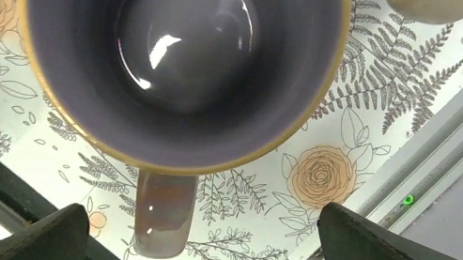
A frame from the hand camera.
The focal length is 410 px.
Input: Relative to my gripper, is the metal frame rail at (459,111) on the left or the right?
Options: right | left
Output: right
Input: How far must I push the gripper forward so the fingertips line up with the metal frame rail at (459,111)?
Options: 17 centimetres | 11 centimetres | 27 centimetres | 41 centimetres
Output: 11 centimetres
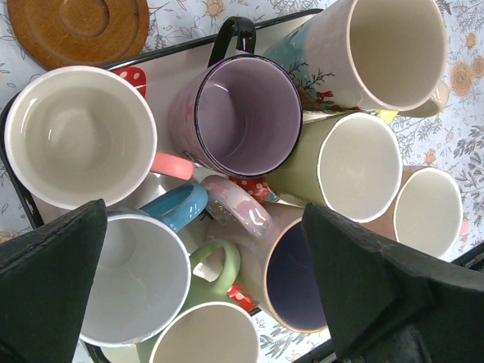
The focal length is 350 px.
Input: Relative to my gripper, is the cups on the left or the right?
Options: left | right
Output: left
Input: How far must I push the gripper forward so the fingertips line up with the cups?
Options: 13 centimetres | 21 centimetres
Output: 13 centimetres
